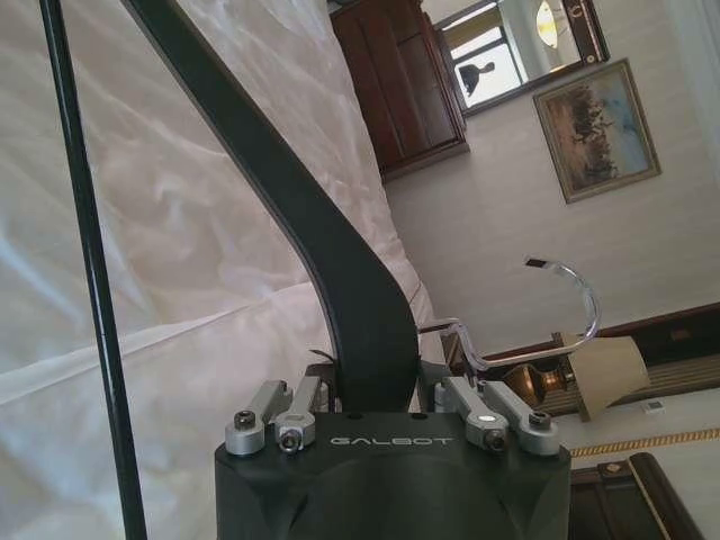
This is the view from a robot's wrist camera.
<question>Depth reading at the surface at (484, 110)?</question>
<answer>3.22 m</answer>
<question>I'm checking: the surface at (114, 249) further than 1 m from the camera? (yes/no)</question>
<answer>no</answer>
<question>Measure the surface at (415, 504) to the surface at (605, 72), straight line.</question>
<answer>3.58 m</answer>
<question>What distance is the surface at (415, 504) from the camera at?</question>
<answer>0.09 m</answer>
